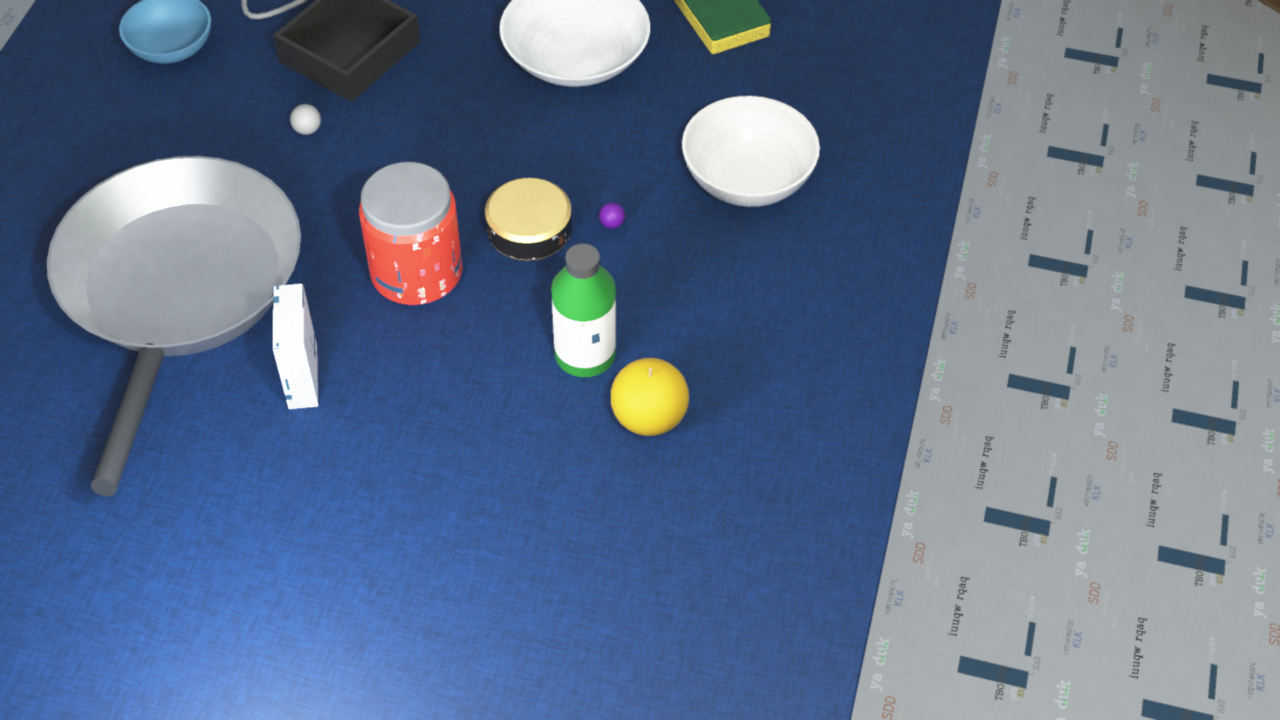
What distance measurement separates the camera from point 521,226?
5.664 ft

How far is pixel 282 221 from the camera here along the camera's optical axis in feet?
5.70

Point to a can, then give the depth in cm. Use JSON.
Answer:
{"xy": [528, 218], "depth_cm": 173.3}

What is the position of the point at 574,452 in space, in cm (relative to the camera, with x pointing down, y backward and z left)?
(8.4, -161.0, 6.0)

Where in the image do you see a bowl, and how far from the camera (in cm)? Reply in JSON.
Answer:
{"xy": [574, 38], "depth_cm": 193.0}

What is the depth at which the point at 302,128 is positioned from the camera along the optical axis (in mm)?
1826

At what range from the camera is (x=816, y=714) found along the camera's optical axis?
145.7 cm

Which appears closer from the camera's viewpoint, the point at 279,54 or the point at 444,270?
the point at 444,270

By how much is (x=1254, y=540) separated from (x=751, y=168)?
1099mm

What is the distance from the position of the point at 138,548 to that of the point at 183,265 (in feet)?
1.04

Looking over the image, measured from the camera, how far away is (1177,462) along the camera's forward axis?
2561 mm

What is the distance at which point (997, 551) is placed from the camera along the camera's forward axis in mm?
2469

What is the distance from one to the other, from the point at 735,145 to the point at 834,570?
1.655 feet

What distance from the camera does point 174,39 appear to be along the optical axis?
6.313 ft

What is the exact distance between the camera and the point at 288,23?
74.41 inches

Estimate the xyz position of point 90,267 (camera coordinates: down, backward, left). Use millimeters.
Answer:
(-91, -1731, 538)

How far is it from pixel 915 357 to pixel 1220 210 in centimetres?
137.7

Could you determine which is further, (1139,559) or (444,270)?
(1139,559)

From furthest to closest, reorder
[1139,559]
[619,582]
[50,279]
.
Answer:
[1139,559]
[50,279]
[619,582]
